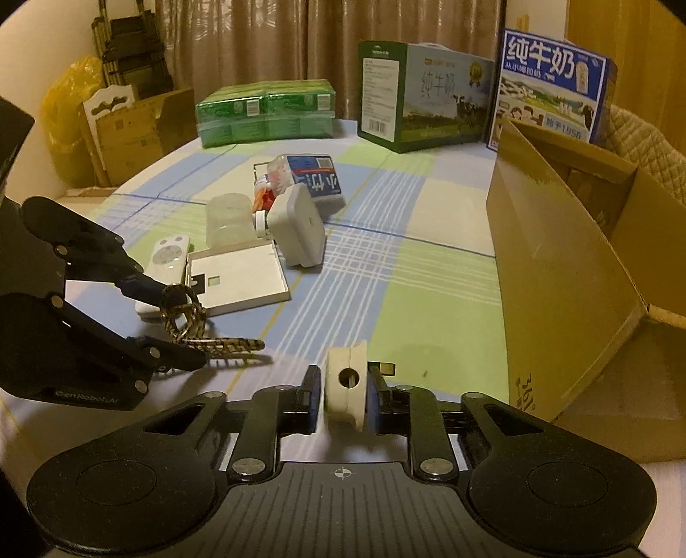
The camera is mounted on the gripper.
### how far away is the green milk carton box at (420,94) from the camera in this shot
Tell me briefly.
About 46.0cm from the camera.

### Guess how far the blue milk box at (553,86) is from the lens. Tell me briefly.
Roughly 39.3cm.

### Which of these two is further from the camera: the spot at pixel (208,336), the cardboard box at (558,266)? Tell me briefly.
Probably the spot at pixel (208,336).

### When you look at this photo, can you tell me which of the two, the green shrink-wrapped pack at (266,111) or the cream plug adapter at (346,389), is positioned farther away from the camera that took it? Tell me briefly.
Looks like the green shrink-wrapped pack.

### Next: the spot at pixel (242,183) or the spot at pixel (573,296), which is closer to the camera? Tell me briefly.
The spot at pixel (573,296).

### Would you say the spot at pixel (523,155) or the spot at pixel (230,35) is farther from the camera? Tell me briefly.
The spot at pixel (230,35).

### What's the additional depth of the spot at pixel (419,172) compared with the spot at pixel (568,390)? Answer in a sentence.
It's 34.7cm deeper.

